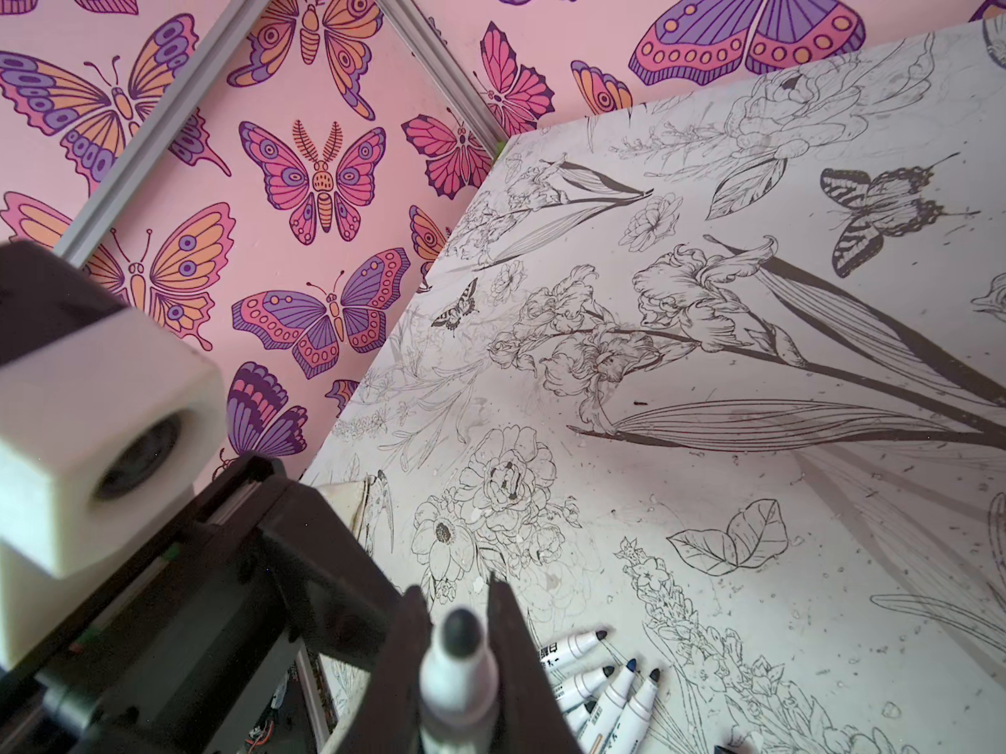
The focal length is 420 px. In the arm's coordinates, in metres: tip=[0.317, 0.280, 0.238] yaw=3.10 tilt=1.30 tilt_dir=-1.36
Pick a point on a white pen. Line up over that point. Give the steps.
White pen: at (458, 680)
Spot straight below the gripper: (458, 611)
Error right in the picture ≈ 0.021 m
Error up in the picture ≈ -0.016 m
Picture right, in the arm's axes = (cos(yaw), sin(yaw)) = (cos(3.10), sin(3.10)) = (-0.999, 0.042)
Picture up, in the arm's axes = (-sin(yaw), cos(yaw)) = (-0.042, -0.999)
Move = error right × picture right + error up × picture up = 0.021 × (-0.999, 0.042) + (-0.016) × (-0.042, -0.999) = (-0.020, 0.017) m
New position = tip + move = (0.317, 0.280) + (-0.020, 0.017) = (0.297, 0.297) m
Length of the move = √((-0.020)² + 0.017²) = 0.026 m
Lined up already (within 0.02 m)? 0.026 ≥ 0.02, so no
